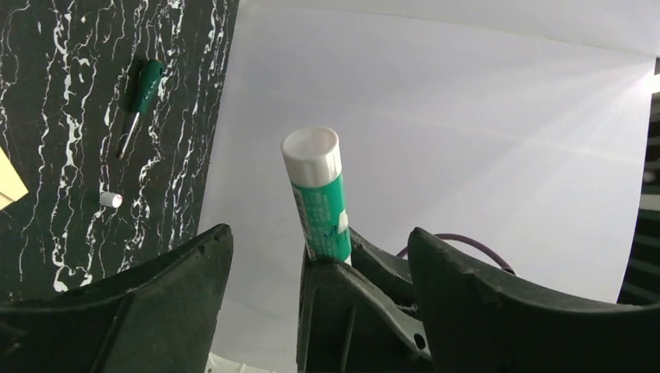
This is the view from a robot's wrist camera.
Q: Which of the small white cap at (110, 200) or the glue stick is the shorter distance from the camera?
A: the glue stick
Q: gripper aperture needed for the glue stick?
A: 1.8cm
